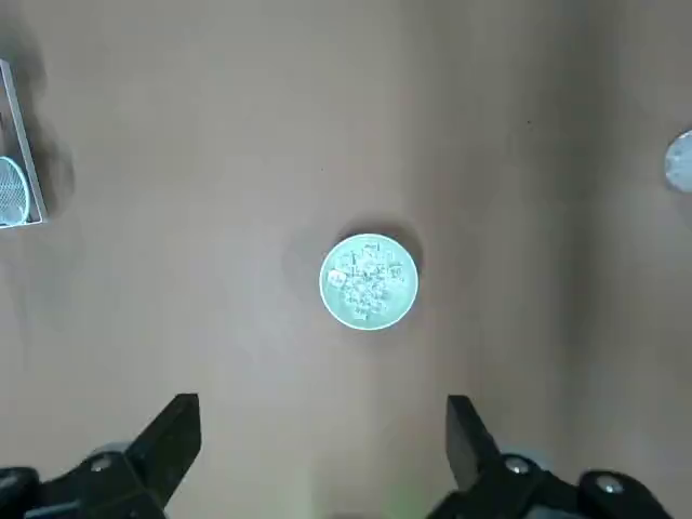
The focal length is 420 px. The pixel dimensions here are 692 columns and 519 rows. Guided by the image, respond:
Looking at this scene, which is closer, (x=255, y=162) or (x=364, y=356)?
(x=255, y=162)

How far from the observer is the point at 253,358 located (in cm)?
65.3

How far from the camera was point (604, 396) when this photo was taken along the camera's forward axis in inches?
25.47

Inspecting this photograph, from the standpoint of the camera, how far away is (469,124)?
592 millimetres

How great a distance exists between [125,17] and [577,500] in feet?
2.379

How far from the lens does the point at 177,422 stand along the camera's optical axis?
123 mm

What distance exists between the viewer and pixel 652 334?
0.631 meters

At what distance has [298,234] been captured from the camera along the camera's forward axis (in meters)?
0.621

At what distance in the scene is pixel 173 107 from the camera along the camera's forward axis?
1.957 feet

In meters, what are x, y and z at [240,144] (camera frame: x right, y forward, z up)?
(-0.154, 0.603, 0.175)

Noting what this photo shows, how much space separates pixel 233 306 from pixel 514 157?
469 millimetres

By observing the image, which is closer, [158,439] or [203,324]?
[158,439]

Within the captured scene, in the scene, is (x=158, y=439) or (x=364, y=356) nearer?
(x=158, y=439)

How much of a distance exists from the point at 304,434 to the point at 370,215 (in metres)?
0.363

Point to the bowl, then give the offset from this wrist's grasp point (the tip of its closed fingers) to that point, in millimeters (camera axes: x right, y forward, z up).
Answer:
(402,307), offset (86, 440, -9)

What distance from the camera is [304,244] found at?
62.4 cm

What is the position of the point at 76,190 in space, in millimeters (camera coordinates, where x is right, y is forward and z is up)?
(-404, 618, 111)

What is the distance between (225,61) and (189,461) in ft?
1.919
